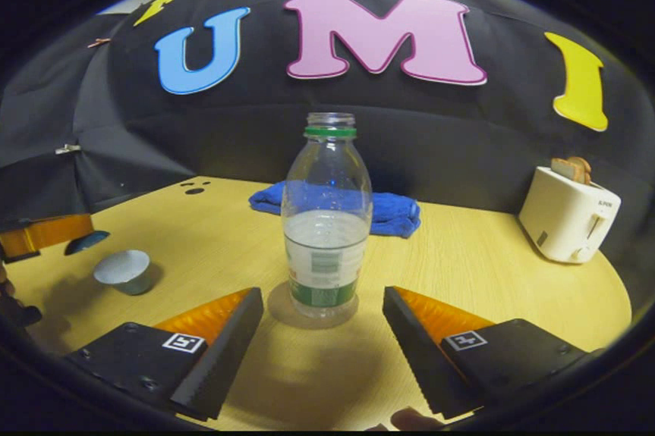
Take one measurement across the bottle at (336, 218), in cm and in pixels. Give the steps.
Real span ~ 6.9 cm
Edges: (281, 218), (372, 218)
Apparent span = 372 - 281 = 91 px
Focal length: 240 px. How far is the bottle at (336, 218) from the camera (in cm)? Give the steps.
Distance = focal length * real span / apparent span = 240 * 6.9 / 91 = 18.2 cm
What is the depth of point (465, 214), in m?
0.483
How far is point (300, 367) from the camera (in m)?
0.172
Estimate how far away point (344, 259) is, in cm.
18.3
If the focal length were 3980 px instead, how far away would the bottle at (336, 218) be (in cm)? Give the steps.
Distance = focal length * real span / apparent span = 3980 * 6.9 / 91 = 301.8 cm
